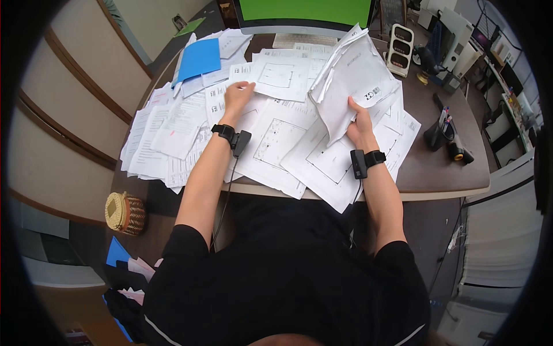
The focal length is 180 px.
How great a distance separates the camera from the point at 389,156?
0.439 meters

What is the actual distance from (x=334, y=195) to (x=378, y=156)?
149 mm

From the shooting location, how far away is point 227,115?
1.362ft

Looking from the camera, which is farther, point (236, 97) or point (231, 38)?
point (231, 38)

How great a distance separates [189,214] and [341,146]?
40.3cm

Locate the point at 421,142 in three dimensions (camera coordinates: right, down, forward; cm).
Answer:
(48.1, -8.8, 44.0)

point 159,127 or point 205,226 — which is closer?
point 205,226

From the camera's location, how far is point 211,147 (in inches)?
14.74

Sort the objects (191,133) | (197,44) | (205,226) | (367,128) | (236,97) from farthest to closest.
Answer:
1. (197,44)
2. (191,133)
3. (236,97)
4. (367,128)
5. (205,226)

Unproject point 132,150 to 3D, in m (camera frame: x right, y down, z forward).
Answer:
(-0.554, -0.071, 0.502)

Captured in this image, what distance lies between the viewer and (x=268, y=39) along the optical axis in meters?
0.629

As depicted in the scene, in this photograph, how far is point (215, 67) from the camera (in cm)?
59.5

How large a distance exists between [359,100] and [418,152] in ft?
0.892

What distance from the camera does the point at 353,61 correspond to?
1.170 ft

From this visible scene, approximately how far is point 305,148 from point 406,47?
0.610 metres

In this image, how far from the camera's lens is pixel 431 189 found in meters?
0.423

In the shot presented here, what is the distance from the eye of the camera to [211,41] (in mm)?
673

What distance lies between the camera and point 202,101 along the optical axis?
21.45 inches

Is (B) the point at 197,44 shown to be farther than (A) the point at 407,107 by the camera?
Yes

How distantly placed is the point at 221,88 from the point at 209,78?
3.52 inches

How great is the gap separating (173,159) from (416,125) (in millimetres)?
802

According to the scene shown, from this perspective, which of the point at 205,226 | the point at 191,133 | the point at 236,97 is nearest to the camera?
the point at 205,226

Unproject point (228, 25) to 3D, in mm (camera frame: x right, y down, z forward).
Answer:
(-605, -1756, 1576)
